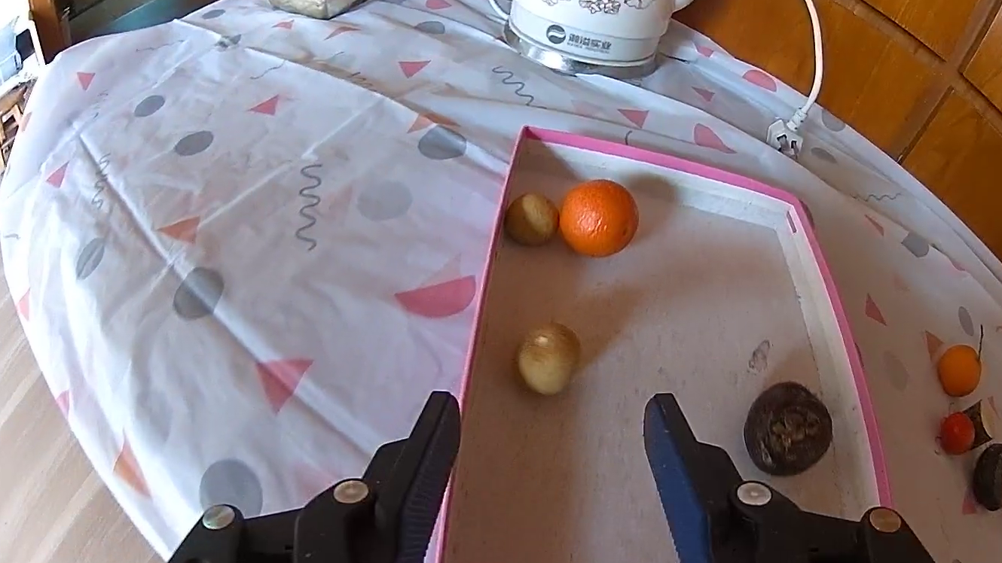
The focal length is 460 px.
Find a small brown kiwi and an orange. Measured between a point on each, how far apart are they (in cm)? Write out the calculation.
Small brown kiwi: pixel (532, 218), depth ≈ 21.9 cm
Orange: pixel (600, 218), depth ≈ 21.3 cm
Offset in the image plane ≈ 3.2 cm
Depth offset = 21.9 - 21.3 = 0.6 cm
Distance = √(offset in the image plane² + depth offset²) = √(3.2² + 0.6²) = 3.3 cm
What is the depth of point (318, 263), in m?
0.203
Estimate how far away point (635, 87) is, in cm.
34.6
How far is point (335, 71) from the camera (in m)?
0.315
